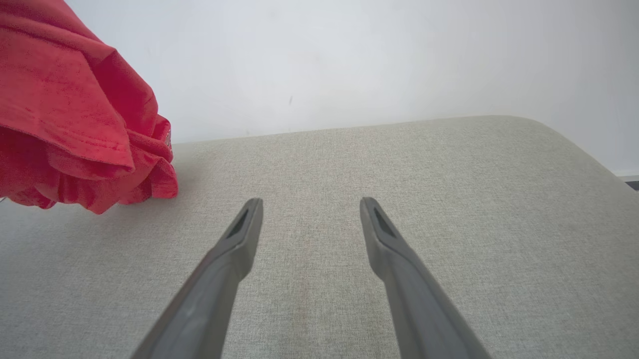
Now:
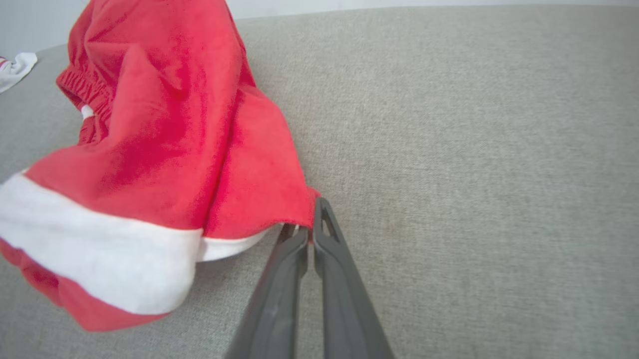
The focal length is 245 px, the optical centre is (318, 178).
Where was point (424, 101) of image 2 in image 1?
[345, 210]
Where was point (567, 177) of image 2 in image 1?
[442, 259]
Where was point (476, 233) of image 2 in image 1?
[382, 311]
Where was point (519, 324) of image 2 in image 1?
out of view
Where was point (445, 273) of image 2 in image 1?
[363, 346]
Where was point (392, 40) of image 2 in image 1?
[323, 161]
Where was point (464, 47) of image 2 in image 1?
[372, 164]
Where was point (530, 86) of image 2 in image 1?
[417, 191]
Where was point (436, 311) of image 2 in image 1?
out of view
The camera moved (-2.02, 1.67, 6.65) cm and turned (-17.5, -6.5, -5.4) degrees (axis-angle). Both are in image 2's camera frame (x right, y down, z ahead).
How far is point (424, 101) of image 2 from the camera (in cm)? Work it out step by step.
In image 1: (345, 210)
Lens distortion: small
Without the rotation = (345, 210) rotated by (17.5, 6.5, 5.4) degrees = (374, 138)
Parallax in x = 374 - 424 = -50 px
Pixels from centre = 374 - 318 = 56 px
Depth = (focal length * move right - pixels from centre * move ahead) / parallax = (245 * (-2.02) - 56 * 6.65) / (-50) = (-494.9 - 372.4) / (-50) = -867.3 / (-50) = 17.3 cm
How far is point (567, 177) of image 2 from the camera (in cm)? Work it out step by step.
In image 1: (442, 259)
Lens distortion: too large to triangulate
Depth: about 13.2 cm
